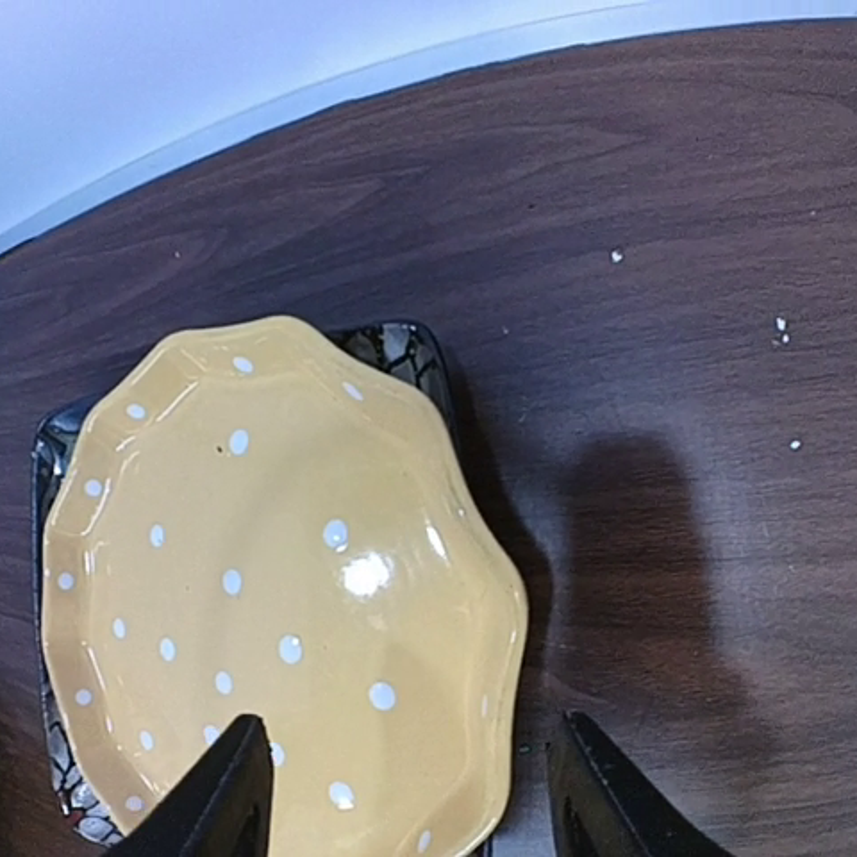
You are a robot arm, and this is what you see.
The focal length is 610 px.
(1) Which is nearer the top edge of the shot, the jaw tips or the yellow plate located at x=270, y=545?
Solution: The yellow plate located at x=270, y=545 is closer to the top edge than the jaw tips.
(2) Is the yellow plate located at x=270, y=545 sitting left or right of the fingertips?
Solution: Left, as far as I can tell.
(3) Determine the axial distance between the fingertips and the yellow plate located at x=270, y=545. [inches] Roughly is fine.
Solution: 3 inches from the fingertips.
